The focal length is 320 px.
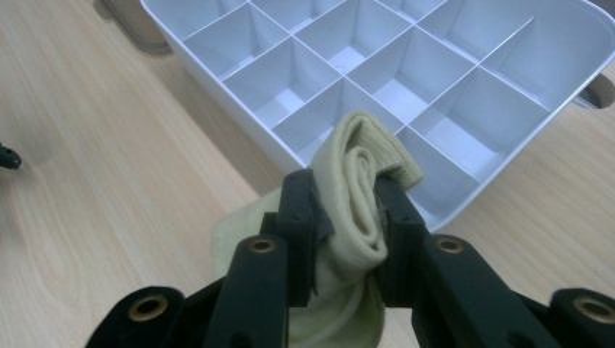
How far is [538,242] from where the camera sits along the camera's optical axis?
0.234 metres

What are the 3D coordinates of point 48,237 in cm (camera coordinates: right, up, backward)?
(-21.5, -5.3, -26.0)

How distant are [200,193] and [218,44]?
0.462 feet

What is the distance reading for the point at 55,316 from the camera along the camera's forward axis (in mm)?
233

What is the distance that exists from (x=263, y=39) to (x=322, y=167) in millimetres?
253

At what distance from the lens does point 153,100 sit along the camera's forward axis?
1.033 ft

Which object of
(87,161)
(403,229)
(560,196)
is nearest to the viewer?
(403,229)

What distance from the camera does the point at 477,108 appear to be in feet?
0.828

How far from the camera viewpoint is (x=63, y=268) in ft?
0.812

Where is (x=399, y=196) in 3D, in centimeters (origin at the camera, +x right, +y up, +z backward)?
(2.6, -0.6, -8.9)

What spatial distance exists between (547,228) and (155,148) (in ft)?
1.093

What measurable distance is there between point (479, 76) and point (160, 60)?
309mm

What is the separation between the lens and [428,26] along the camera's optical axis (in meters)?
0.278

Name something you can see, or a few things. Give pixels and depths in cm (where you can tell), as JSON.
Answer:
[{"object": "rolled pale-yellow sock", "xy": [358, 197], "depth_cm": 8.6}, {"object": "tray", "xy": [219, 76]}]

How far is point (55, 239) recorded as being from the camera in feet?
0.848

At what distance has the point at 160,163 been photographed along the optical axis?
283 mm

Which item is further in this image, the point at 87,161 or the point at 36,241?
the point at 87,161

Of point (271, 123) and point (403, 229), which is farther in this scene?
point (271, 123)
